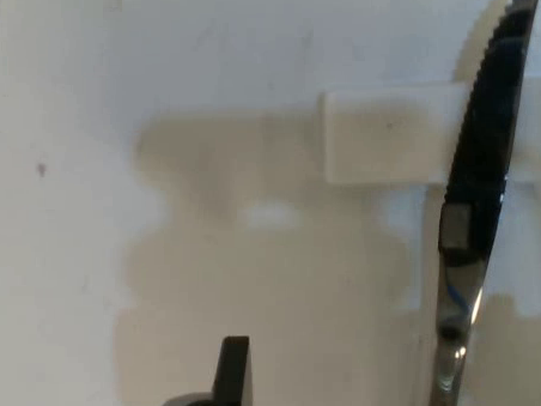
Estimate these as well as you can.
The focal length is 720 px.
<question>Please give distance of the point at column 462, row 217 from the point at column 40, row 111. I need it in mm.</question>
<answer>154</answer>
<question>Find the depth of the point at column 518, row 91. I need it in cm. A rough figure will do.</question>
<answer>21</answer>
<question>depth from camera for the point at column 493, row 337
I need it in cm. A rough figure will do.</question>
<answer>24</answer>
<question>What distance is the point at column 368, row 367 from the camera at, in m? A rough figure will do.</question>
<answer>0.25</answer>
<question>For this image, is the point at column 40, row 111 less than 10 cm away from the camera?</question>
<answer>nope</answer>
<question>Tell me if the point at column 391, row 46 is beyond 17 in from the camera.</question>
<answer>nope</answer>
